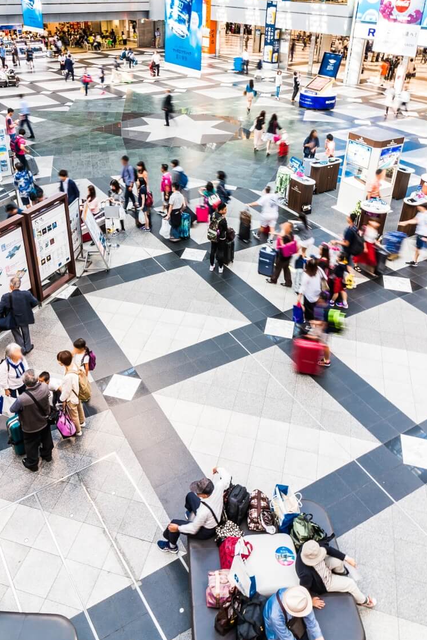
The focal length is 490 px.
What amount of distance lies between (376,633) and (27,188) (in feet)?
38.2

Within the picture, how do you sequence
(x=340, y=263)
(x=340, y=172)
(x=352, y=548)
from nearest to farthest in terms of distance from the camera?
(x=352, y=548), (x=340, y=263), (x=340, y=172)

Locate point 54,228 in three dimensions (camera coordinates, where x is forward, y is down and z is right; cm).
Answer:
(947, -185, -315)

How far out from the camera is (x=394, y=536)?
612 centimetres

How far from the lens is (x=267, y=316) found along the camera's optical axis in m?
9.55

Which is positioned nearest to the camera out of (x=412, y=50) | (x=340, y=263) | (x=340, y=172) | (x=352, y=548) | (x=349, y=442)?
(x=352, y=548)

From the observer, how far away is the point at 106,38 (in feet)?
143

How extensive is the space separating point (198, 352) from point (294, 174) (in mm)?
6705

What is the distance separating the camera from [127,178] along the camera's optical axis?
12.4m

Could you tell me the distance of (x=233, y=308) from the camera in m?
9.70

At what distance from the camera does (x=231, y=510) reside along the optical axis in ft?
18.6

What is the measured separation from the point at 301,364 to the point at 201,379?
5.30 feet

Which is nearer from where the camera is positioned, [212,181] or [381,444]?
[381,444]

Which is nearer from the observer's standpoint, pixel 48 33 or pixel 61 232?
pixel 61 232

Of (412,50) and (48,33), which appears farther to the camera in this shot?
(48,33)

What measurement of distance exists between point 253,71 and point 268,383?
30.4 metres

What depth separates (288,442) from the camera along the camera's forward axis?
7106 millimetres

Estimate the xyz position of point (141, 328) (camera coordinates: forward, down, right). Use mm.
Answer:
(9089, 103, -1331)

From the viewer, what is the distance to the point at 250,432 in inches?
284

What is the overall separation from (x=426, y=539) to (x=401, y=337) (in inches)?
151

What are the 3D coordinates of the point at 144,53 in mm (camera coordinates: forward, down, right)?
(40170, -23551, -6055)

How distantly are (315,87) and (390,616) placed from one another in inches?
951

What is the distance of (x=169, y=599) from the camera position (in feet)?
18.0
